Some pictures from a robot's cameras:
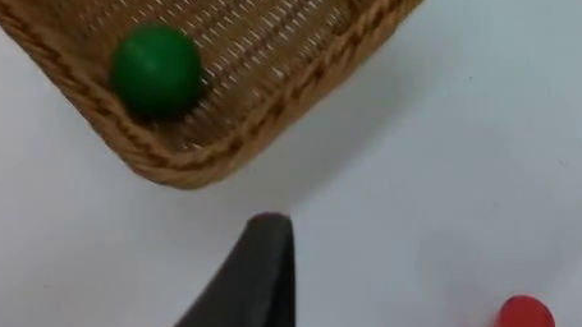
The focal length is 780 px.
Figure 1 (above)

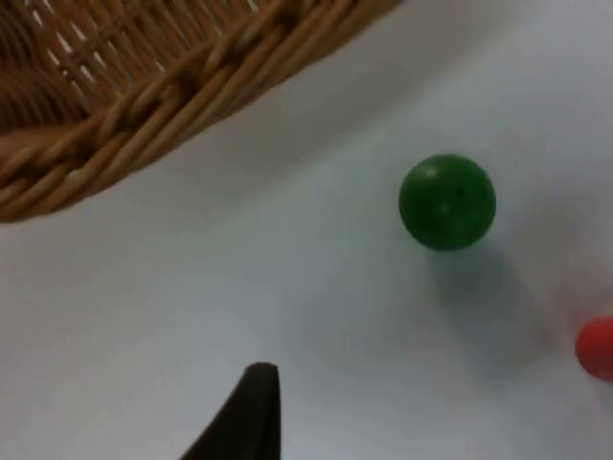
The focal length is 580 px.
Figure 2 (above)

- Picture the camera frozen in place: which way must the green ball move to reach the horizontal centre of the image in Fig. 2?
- left
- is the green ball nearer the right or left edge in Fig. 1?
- left
